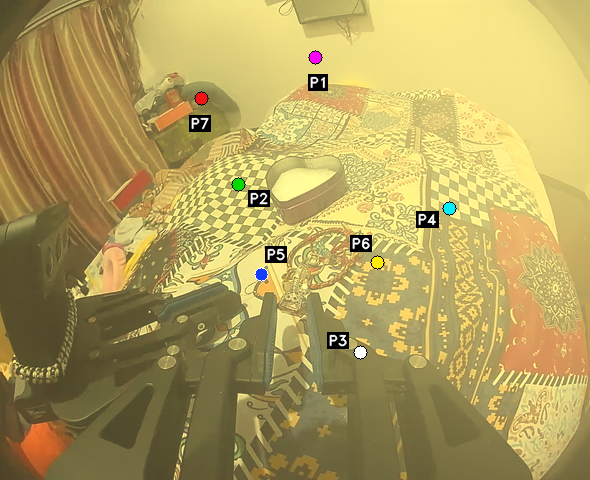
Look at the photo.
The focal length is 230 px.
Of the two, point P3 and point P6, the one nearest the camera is point P3.
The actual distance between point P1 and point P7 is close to 846 mm.
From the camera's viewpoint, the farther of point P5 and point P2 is point P2.
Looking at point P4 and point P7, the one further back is point P7.
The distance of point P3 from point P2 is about 328 mm.
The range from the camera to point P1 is 1052 mm.
